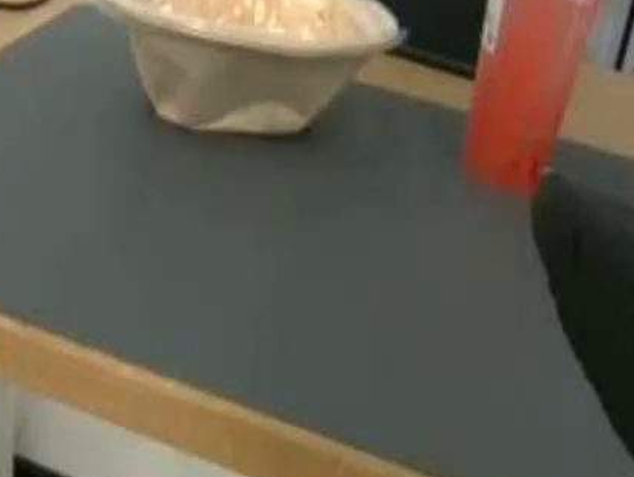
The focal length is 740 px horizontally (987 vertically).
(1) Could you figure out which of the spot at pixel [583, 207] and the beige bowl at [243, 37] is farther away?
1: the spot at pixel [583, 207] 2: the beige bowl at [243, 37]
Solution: 2
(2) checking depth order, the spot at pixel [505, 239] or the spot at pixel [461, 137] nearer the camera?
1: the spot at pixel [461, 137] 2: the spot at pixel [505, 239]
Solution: 2
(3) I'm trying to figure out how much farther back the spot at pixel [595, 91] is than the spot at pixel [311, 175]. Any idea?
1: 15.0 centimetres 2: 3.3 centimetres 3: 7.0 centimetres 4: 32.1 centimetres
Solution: 4
